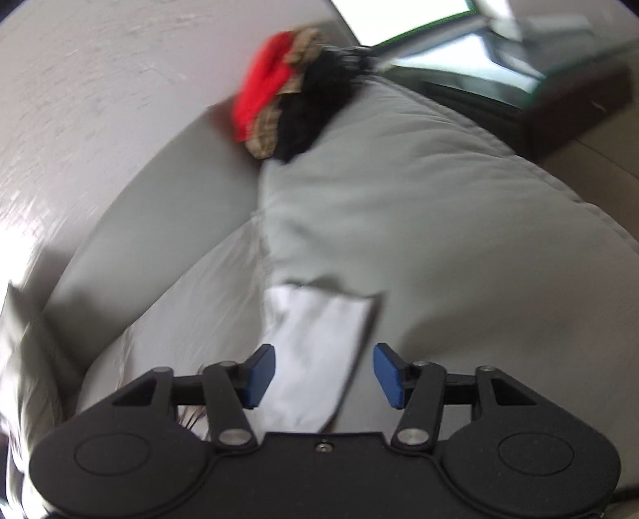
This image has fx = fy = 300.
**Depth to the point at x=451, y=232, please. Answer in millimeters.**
171 millimeters

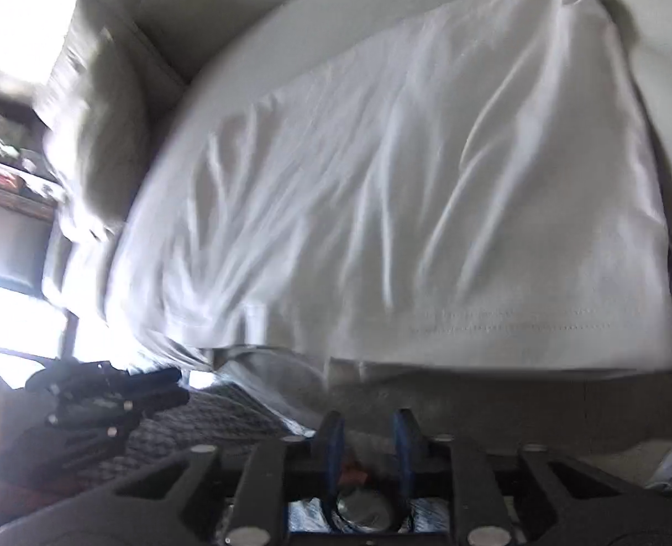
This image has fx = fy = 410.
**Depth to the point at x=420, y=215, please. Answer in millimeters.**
198 millimeters

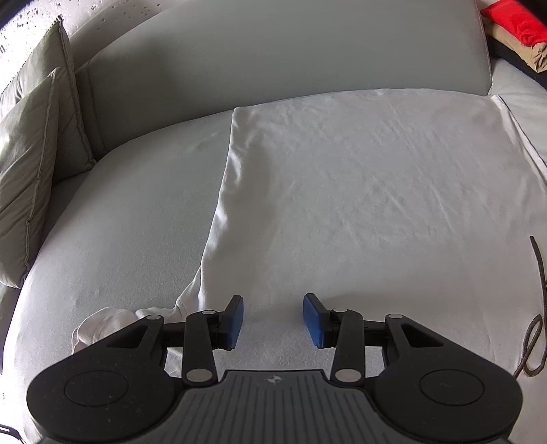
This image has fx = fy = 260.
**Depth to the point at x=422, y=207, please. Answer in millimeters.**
184 millimeters

